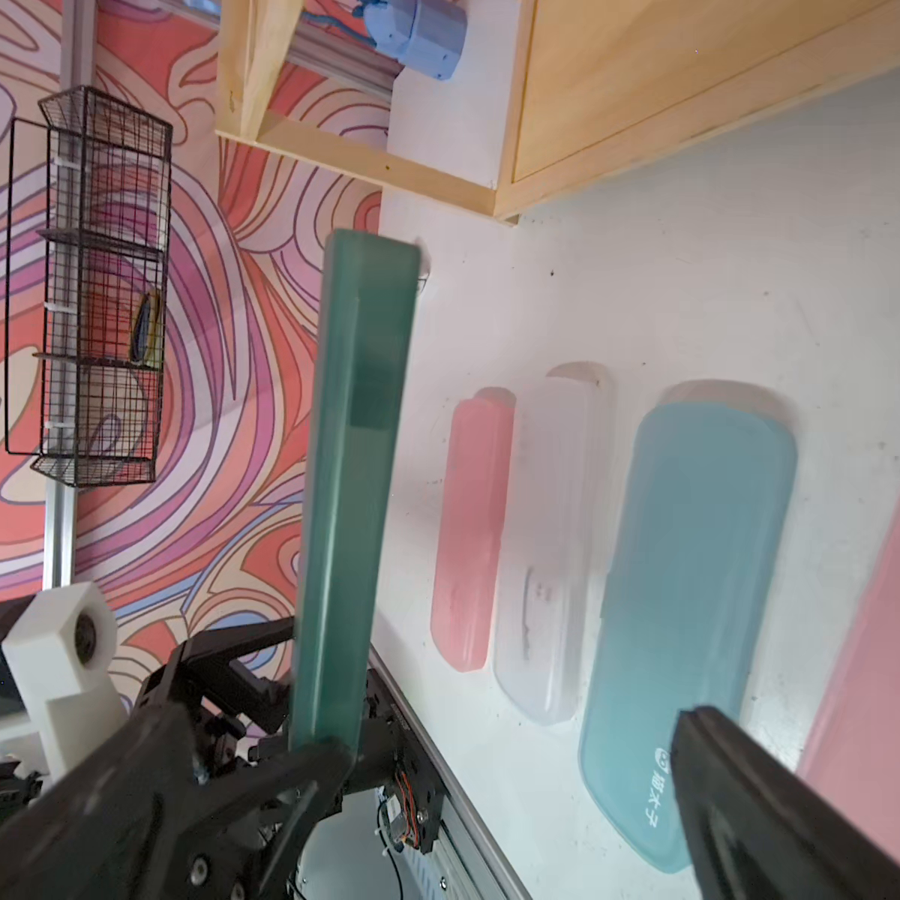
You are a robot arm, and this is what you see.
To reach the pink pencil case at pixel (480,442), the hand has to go right.
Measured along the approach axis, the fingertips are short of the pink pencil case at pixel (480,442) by 0.319 m.
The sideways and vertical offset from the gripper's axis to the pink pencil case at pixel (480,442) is 0.032 m right and 0.096 m down.
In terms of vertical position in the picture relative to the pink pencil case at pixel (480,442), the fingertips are further down.
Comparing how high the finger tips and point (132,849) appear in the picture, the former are higher.
